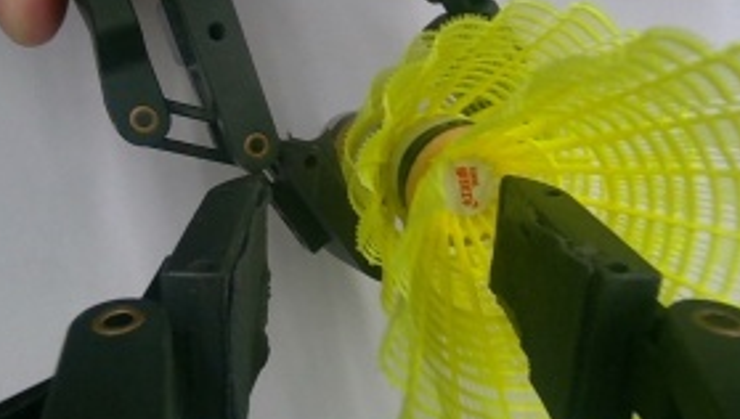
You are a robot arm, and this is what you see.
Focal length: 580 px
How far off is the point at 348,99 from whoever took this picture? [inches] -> 8.8 in
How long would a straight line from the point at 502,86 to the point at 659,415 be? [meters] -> 0.082 m
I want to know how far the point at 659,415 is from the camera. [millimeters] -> 69 mm
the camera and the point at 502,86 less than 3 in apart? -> No
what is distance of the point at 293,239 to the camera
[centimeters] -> 19.8 cm
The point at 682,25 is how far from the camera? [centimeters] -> 29.4 cm
